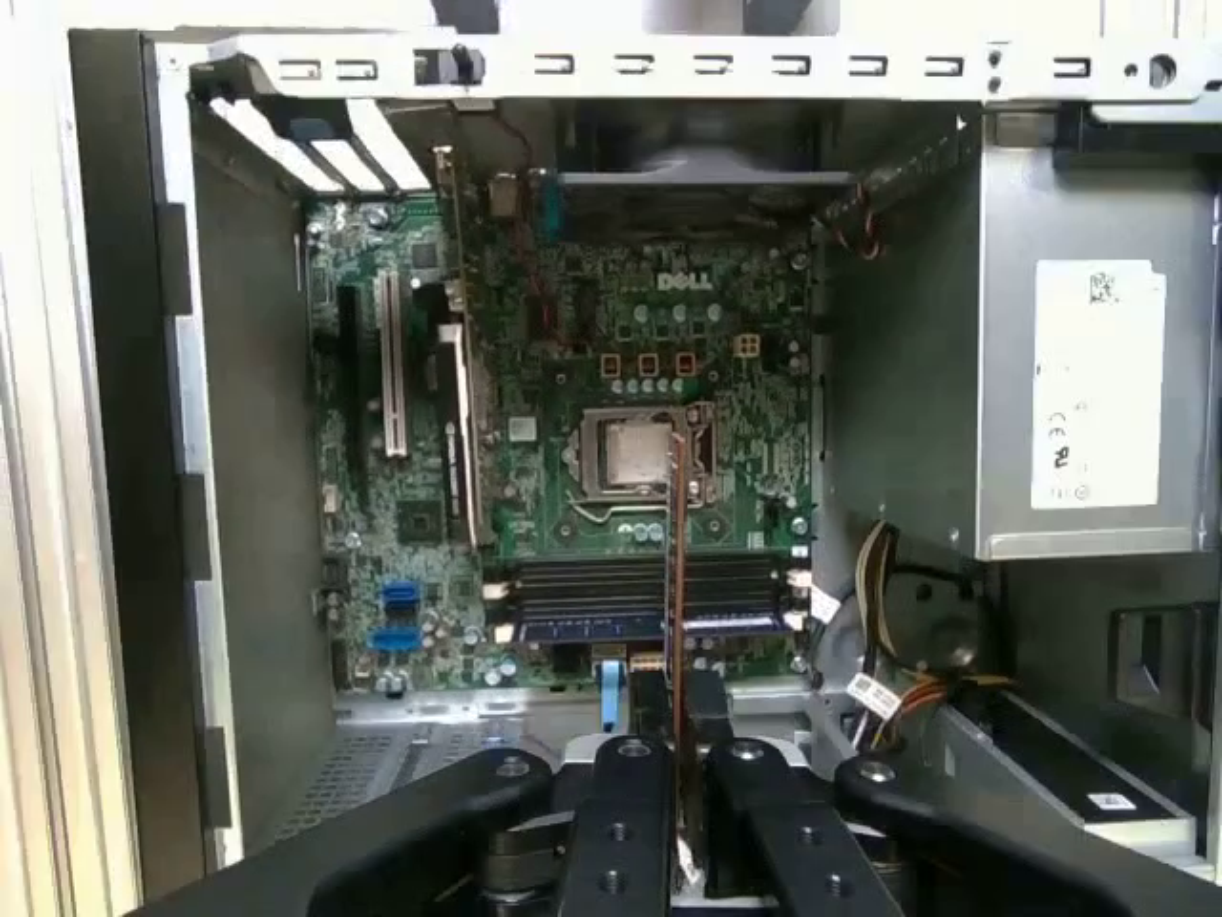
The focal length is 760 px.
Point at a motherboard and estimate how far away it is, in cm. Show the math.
Pixel: (510, 371)
Edges: (320, 447), (811, 432)
Size in the image = sqrt((811 - 320)**2 + (447 - 432)**2) = 491 px
Actual size ~ 24.4 cm
Depth = focal length * actual size / size in the image = 760 * 24.4 / 491 = 37.8 cm
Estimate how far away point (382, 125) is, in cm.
26.3
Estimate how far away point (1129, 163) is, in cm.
22.8
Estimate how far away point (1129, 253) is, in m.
0.235
